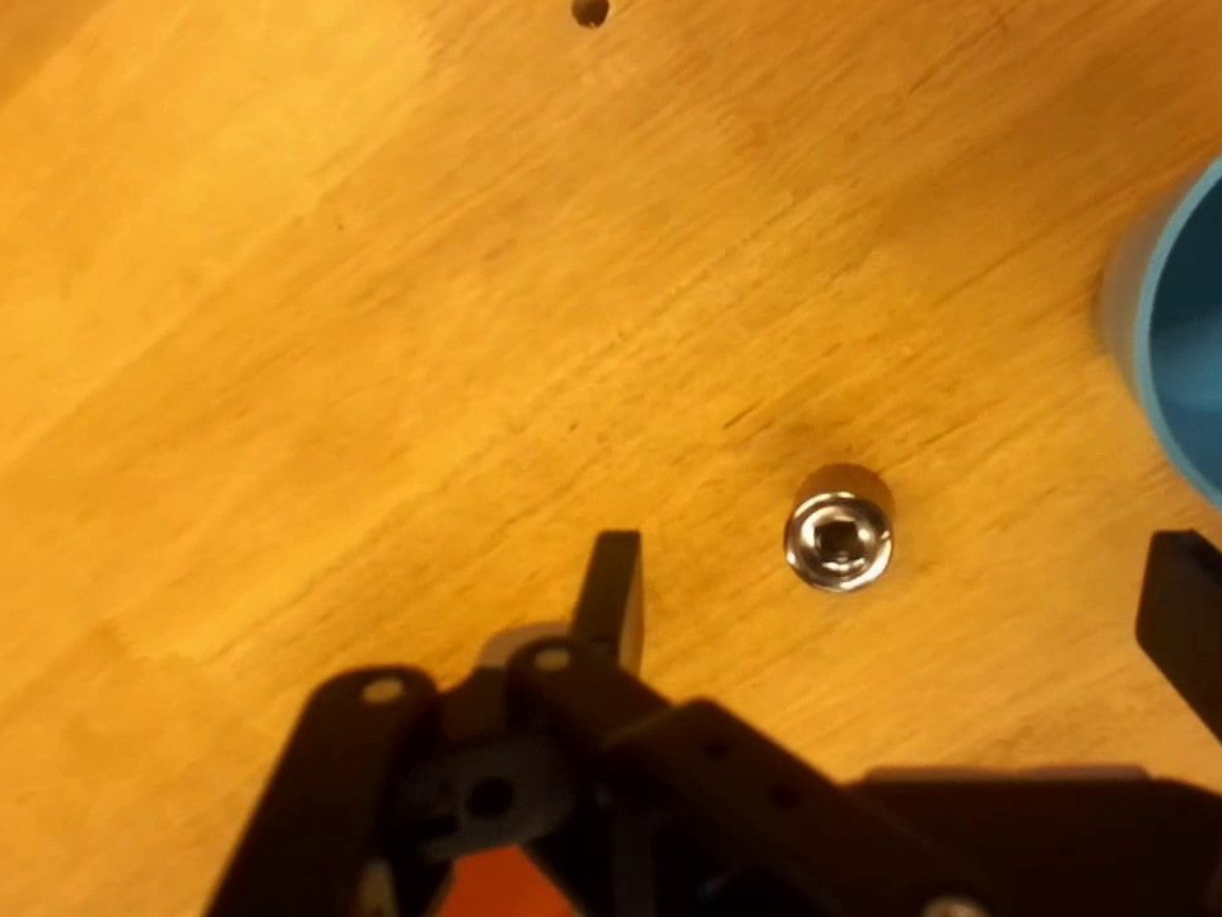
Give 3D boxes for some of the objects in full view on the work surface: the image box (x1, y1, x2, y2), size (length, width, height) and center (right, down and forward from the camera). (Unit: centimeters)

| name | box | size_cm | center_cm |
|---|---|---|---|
| silver metal socket | [784, 465, 894, 594] | [2.7, 2.5, 2.8] | [6.0, 1.7, 23.8] |

